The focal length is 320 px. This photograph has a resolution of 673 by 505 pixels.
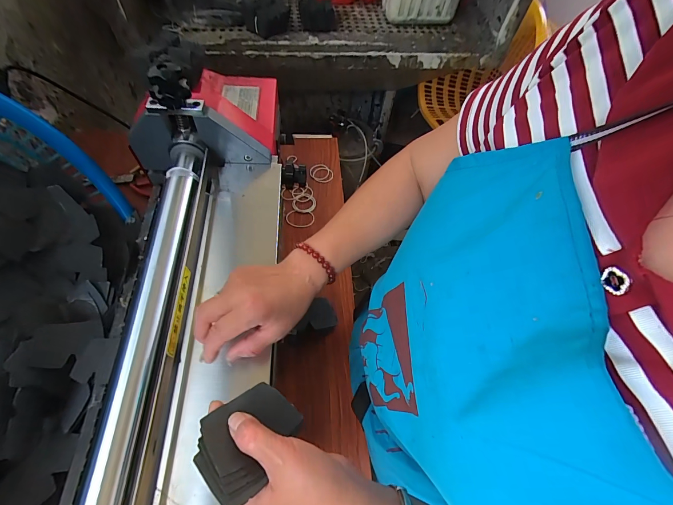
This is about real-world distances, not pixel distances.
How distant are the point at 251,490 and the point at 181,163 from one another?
41.8cm

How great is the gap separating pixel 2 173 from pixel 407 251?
55.1 cm

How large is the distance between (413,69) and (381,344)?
0.880m

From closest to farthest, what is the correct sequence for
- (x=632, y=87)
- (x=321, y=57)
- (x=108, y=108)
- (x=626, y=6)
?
(x=632, y=87) → (x=626, y=6) → (x=321, y=57) → (x=108, y=108)

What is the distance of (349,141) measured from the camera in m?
1.327

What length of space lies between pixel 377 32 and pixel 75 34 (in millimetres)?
757

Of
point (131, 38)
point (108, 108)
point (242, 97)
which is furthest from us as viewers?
point (108, 108)

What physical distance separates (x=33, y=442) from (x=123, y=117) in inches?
37.76

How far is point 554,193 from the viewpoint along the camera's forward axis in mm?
179

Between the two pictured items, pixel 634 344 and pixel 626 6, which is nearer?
pixel 634 344

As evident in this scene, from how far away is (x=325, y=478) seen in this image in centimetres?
23.1

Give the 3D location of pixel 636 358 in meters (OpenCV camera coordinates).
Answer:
(0.127, 0.046, 0.138)

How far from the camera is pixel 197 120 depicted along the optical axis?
43.6 centimetres

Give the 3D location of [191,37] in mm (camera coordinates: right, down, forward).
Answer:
(-380, -561, 850)

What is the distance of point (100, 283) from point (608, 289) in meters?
0.555

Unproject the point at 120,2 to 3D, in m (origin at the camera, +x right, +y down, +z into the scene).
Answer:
(-0.473, -0.546, 0.710)

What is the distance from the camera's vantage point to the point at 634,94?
0.569 ft

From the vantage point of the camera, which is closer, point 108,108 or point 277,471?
point 277,471

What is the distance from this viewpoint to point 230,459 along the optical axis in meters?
0.238

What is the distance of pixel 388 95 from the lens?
128.2 centimetres

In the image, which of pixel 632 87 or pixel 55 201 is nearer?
pixel 632 87

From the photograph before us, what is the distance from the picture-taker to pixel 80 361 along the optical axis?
0.401 meters

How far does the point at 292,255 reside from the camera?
14.38 inches
